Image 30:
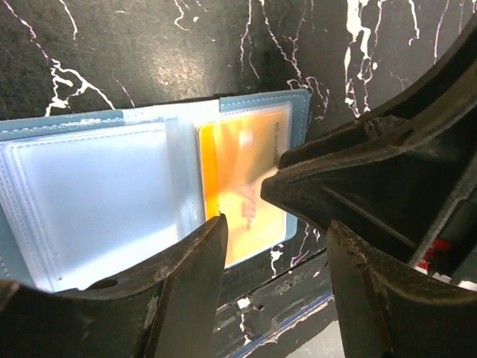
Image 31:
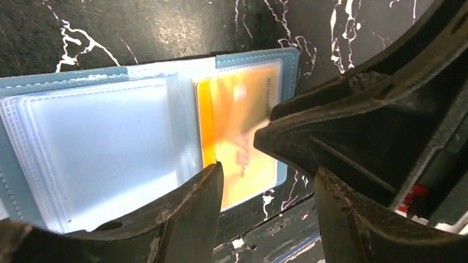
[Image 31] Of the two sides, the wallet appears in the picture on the left.
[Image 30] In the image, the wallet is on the left.
